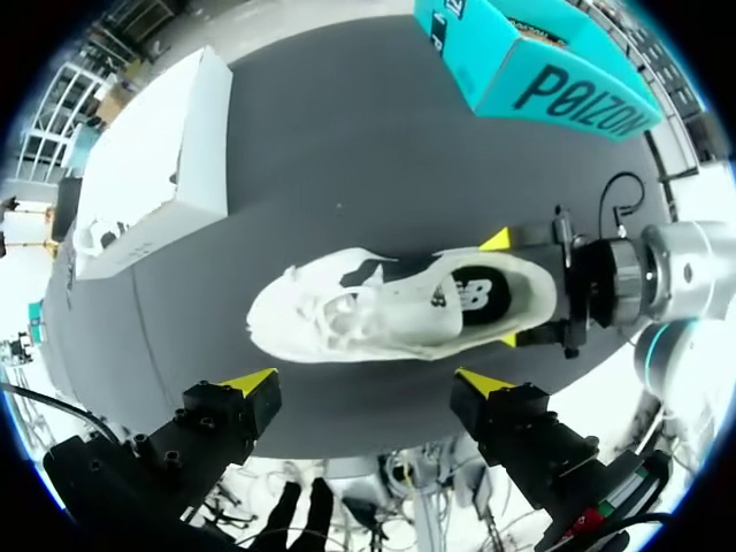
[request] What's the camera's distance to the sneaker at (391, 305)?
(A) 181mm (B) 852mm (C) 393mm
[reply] A
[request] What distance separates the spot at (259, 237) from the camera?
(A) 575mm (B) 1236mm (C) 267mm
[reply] C
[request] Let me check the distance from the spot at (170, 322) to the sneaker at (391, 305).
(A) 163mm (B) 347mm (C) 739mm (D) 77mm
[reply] B
